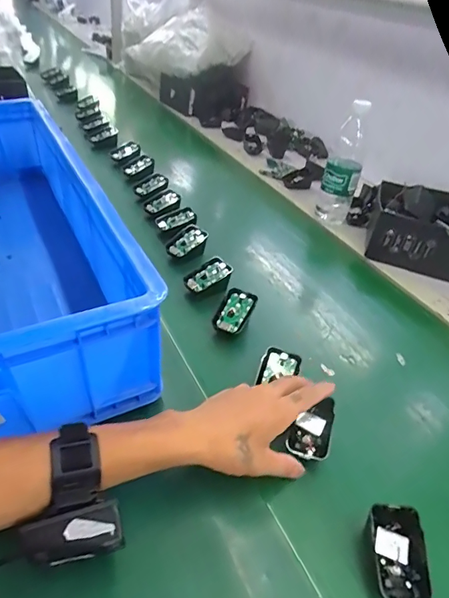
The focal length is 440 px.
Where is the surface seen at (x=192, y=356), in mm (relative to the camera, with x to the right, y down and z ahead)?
(-43, 76, 578)

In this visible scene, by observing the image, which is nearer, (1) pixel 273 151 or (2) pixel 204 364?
(2) pixel 204 364

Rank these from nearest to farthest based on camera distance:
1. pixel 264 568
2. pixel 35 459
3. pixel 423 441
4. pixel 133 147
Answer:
pixel 35 459 → pixel 264 568 → pixel 423 441 → pixel 133 147

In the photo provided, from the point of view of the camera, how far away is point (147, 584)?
1.122ft

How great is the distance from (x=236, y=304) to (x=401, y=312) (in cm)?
33.4

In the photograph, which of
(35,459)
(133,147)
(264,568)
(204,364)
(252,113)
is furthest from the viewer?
(252,113)

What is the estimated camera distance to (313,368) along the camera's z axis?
56.0cm

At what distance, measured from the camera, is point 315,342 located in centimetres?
60.7

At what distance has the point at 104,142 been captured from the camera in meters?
1.145

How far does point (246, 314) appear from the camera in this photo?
585 millimetres

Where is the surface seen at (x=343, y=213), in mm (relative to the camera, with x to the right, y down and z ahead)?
(244, -176, 894)

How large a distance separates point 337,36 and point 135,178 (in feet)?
2.396

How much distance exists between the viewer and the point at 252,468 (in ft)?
1.256

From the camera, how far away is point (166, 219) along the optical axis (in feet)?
2.560

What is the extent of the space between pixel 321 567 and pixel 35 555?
0.243 meters

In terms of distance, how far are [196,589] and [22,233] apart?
54.0cm

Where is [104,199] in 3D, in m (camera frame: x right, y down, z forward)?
(-0.146, -0.121, 0.531)

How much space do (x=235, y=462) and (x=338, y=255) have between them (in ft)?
2.114

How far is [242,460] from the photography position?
1.242 feet

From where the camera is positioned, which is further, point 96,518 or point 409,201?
point 409,201

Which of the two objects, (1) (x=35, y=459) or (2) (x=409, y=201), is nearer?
(1) (x=35, y=459)

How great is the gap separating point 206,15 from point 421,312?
4.562 feet

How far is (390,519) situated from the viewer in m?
0.373
